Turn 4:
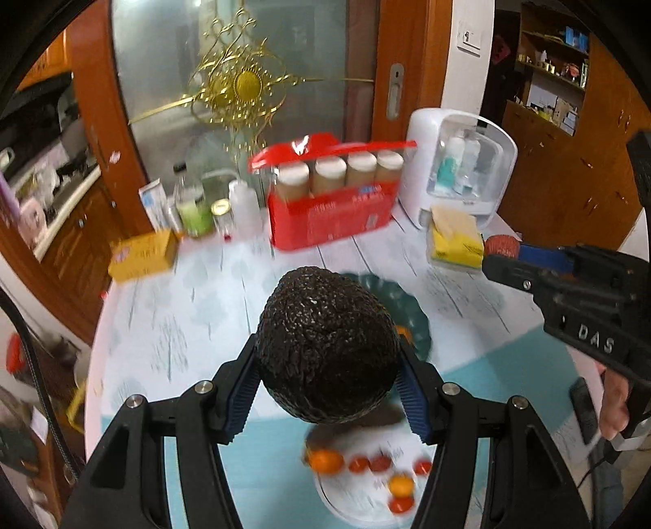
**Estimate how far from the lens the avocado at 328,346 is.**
Somewhere near 79mm.

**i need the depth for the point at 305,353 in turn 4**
Roughly 78mm from the viewpoint.

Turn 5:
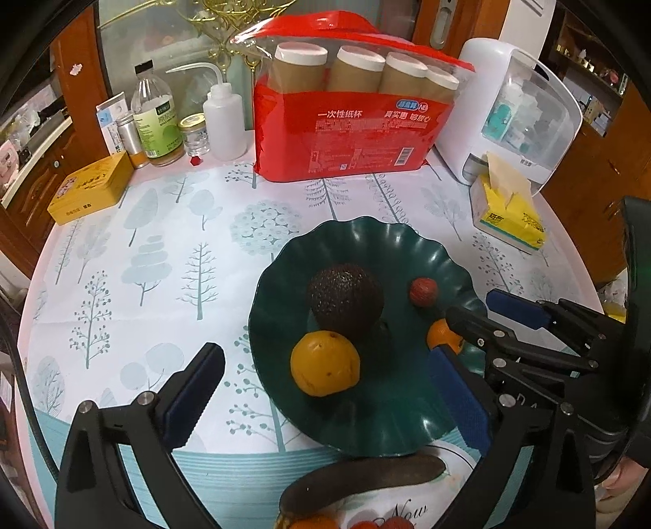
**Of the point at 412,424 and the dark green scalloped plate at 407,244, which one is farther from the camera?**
It would be the dark green scalloped plate at 407,244.

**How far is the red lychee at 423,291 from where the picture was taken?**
Somewhere near 234mm.

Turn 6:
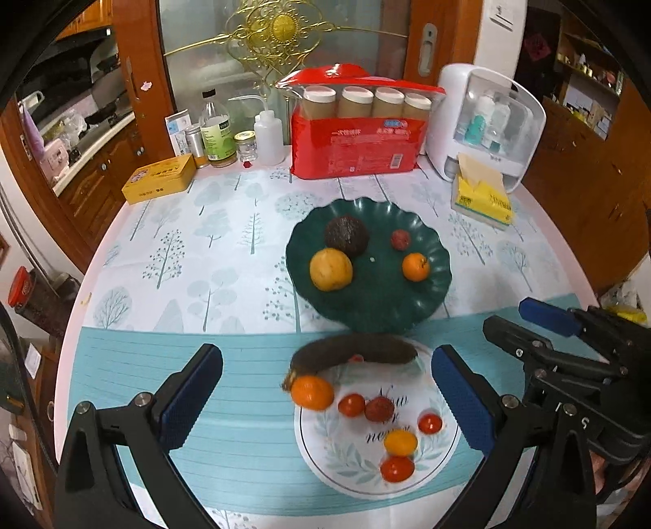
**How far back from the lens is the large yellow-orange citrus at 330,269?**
Close to 303mm.

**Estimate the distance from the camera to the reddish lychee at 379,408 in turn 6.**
Estimated at 230mm.

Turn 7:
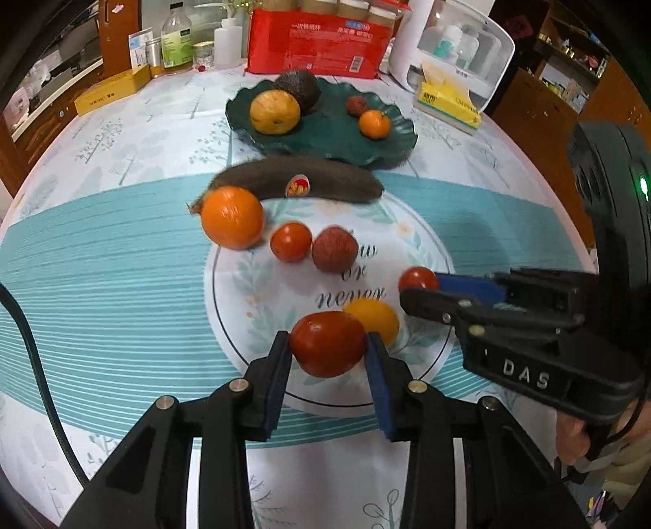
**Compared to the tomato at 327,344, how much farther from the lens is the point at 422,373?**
I'd say 51mm.

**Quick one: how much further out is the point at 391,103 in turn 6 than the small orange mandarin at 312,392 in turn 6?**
139mm behind.

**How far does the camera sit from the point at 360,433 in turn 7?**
I'd estimate 133mm.

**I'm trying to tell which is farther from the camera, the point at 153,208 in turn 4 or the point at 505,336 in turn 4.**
The point at 153,208 in turn 4 is deeper.

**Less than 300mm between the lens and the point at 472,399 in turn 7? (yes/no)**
Yes.

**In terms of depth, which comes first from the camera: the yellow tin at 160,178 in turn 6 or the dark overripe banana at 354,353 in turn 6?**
Going with the dark overripe banana.

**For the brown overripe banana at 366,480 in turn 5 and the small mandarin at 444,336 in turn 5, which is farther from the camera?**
Farther: the small mandarin

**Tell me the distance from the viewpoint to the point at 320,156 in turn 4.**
Its depth is about 394mm.

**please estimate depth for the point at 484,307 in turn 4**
It's 440mm away.

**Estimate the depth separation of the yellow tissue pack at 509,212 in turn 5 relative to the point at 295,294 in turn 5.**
52mm, approximately.

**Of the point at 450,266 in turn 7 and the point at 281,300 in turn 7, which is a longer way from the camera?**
That's the point at 450,266 in turn 7.

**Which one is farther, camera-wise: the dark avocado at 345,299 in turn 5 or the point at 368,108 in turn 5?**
The farther one is the point at 368,108 in turn 5.

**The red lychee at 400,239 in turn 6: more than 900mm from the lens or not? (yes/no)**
No.

